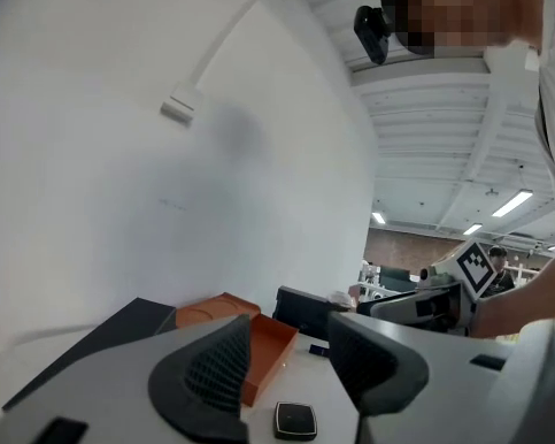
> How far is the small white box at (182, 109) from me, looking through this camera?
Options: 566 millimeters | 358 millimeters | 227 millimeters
358 millimeters
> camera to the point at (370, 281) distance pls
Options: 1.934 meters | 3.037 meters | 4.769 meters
3.037 meters
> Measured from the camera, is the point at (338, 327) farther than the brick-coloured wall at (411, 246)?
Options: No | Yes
No
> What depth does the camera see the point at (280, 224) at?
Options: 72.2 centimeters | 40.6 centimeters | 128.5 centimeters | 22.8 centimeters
72.2 centimeters
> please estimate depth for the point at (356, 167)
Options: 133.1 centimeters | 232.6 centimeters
133.1 centimeters
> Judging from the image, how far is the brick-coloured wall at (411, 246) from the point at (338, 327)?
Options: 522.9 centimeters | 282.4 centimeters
522.9 centimeters
